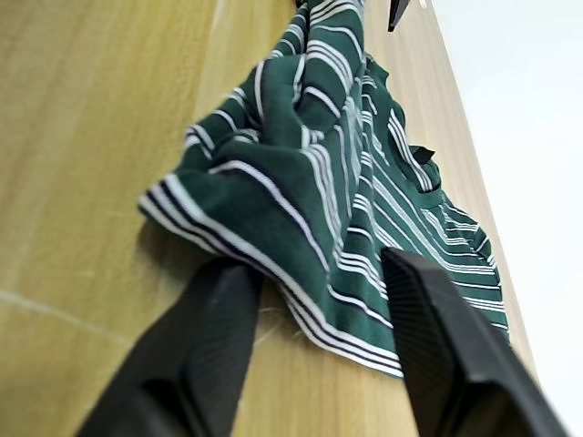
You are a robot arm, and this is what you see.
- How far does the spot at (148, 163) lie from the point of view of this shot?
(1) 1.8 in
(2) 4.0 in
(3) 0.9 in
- 2
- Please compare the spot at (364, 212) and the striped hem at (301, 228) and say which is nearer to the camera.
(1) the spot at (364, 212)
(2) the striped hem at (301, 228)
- 2
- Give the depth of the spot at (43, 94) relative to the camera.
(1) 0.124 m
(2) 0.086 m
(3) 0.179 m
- 2
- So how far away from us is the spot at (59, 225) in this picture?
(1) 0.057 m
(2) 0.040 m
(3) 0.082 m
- 3
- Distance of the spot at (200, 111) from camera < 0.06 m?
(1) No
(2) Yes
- 1
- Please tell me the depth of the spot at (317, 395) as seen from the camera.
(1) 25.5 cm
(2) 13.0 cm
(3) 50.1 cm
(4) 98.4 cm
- 2
